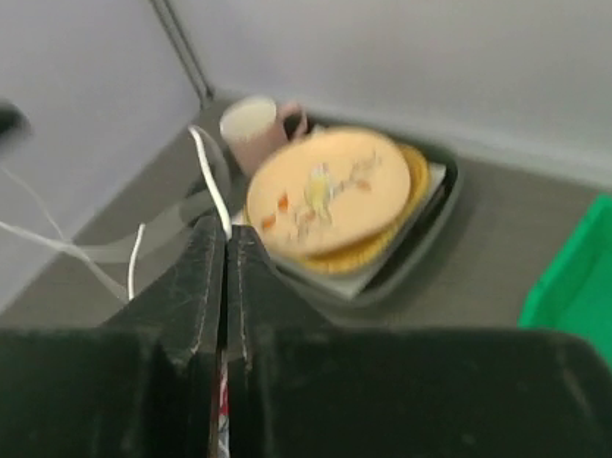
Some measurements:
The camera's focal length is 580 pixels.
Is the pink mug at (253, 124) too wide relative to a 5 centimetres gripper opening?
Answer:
Yes
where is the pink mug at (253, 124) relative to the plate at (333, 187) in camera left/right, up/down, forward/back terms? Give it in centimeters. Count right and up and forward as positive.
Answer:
-9.5, 8.5, 11.3
